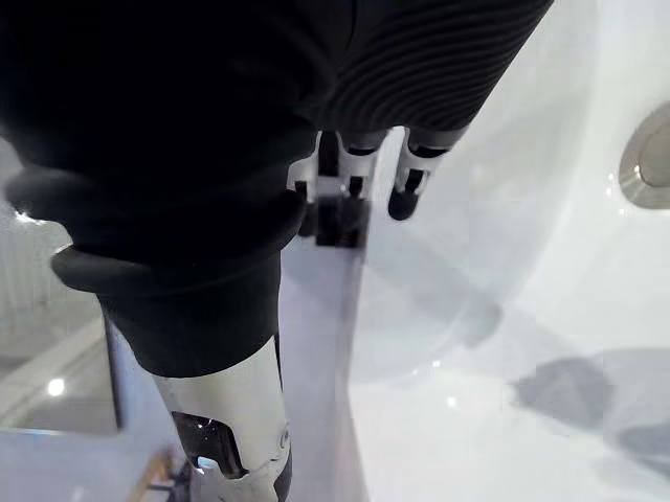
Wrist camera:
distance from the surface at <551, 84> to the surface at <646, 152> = 7.3 cm.
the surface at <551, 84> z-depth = 20.6 cm.
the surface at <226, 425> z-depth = 6.6 cm.
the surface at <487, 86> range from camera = 7.6 cm.
